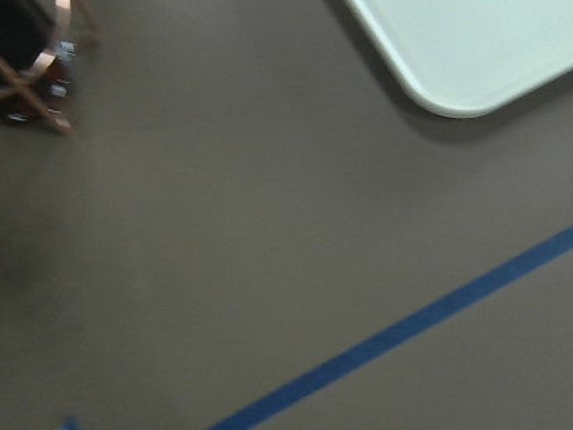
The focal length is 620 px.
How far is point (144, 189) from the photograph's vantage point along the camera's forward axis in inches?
13.90

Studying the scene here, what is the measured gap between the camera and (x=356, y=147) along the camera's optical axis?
346mm

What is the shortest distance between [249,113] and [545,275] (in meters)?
0.186

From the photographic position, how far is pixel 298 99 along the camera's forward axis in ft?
1.176

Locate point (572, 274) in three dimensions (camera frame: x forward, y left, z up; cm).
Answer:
(32.1, -14.9, -3.1)

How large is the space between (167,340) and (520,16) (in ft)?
0.900

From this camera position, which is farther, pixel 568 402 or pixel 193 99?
pixel 193 99

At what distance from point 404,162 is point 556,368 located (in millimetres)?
133

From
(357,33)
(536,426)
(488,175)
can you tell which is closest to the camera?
(536,426)

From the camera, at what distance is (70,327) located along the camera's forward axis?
0.339m

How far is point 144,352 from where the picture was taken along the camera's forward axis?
1.096ft

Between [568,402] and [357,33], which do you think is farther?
[357,33]

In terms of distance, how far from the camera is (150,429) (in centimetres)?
32.6

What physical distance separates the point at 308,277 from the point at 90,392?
0.441 feet

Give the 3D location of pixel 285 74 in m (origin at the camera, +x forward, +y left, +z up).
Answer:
(0.364, 0.001, 0.082)

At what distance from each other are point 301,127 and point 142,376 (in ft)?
0.538

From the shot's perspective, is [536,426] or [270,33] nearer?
[536,426]

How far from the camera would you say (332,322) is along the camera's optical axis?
323 millimetres

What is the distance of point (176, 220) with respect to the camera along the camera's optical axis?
1.138ft

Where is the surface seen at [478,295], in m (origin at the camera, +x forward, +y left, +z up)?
(0.320, -0.100, -0.042)

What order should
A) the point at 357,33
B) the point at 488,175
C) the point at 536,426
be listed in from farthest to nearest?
the point at 357,33
the point at 488,175
the point at 536,426

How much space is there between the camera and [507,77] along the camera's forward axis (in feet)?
1.149

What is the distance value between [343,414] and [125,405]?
4.63 inches
